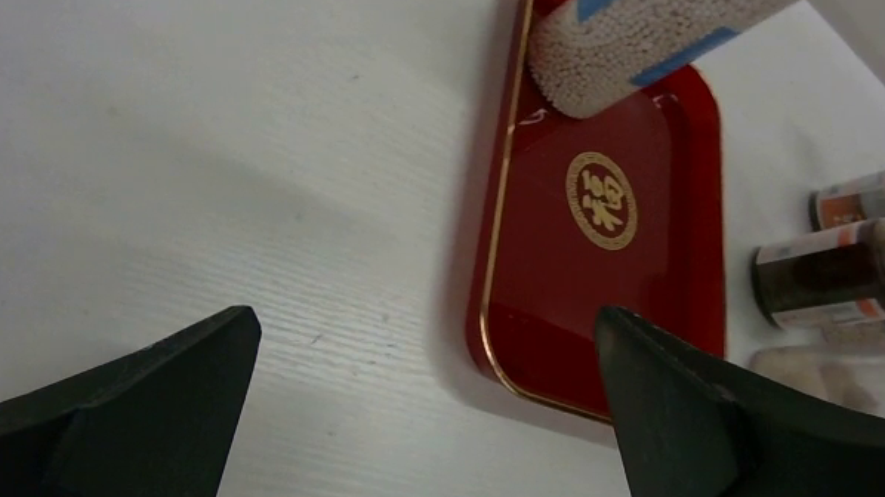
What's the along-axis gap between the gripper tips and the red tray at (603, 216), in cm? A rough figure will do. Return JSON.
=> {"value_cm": 13}
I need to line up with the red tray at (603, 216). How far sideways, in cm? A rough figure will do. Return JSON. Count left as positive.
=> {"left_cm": -9}
